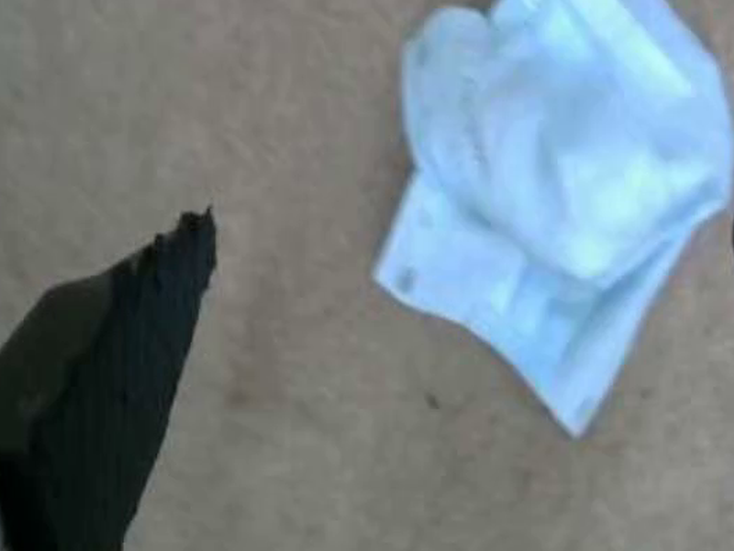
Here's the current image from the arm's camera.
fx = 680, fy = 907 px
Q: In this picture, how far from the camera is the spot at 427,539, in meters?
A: 0.238 m
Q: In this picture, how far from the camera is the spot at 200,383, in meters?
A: 0.228 m
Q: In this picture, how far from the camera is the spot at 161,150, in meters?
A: 0.221 m
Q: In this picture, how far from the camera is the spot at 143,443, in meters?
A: 0.102 m
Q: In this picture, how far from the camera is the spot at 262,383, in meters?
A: 0.229 m
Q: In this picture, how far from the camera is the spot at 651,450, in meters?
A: 0.240 m
